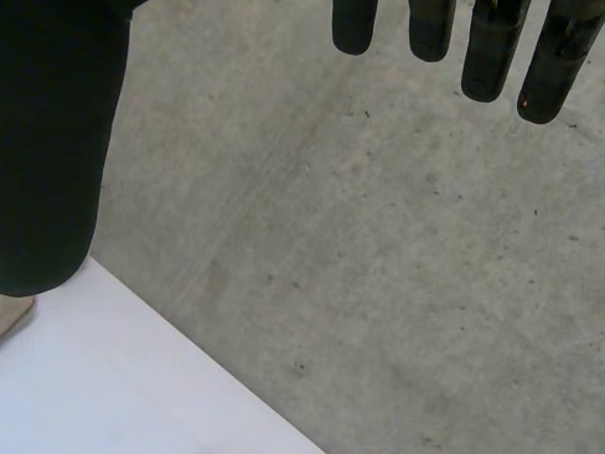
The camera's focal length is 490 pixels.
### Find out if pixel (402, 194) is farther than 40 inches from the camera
no

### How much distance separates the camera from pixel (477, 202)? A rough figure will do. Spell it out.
twenty-five inches

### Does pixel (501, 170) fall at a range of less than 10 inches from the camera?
no

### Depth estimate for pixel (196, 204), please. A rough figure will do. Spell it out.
thirty inches

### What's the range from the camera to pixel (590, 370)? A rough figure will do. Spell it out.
twenty-four inches

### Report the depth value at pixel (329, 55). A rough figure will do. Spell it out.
twenty-eight inches

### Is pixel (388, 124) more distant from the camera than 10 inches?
yes

